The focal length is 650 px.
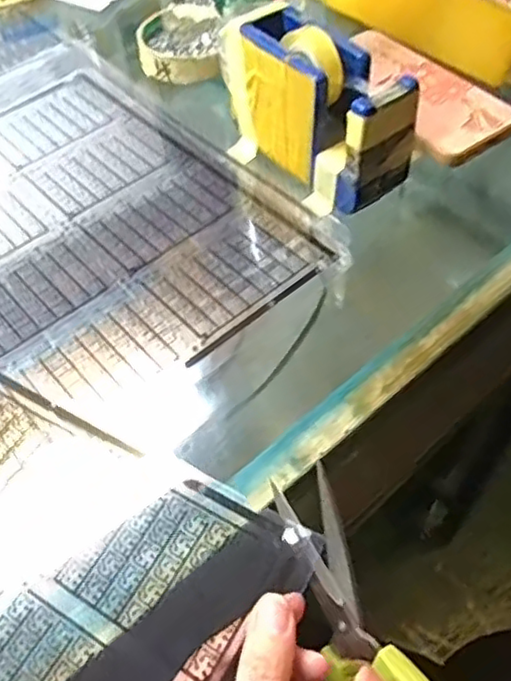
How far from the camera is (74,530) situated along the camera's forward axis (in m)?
0.304

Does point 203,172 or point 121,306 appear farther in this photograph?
point 203,172

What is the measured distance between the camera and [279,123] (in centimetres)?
43.9

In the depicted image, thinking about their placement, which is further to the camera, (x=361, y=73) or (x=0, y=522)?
(x=361, y=73)

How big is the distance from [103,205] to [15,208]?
6.2 centimetres

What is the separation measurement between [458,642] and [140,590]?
90.8cm

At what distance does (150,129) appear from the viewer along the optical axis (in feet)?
1.652

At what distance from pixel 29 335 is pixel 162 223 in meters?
0.117

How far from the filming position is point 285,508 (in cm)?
28.9

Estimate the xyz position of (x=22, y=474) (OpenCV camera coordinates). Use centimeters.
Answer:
(-11.8, 6.8, 32.5)

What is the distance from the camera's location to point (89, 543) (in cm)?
29.9

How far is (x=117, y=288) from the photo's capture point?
1.315 ft

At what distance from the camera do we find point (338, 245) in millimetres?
420

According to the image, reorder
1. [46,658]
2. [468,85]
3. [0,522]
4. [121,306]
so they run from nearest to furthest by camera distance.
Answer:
[46,658] → [0,522] → [121,306] → [468,85]

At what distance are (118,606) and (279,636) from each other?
74mm

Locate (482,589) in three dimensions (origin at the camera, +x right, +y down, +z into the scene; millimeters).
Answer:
(377, 415, 1082)

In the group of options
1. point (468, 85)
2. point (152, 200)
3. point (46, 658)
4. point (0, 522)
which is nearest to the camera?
point (46, 658)

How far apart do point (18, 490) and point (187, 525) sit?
9.0cm

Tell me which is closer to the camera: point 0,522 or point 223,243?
point 0,522

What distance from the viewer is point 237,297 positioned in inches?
15.45

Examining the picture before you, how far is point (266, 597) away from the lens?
26.4cm

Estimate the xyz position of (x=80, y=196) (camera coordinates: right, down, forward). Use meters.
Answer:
(-0.123, -0.100, 0.458)
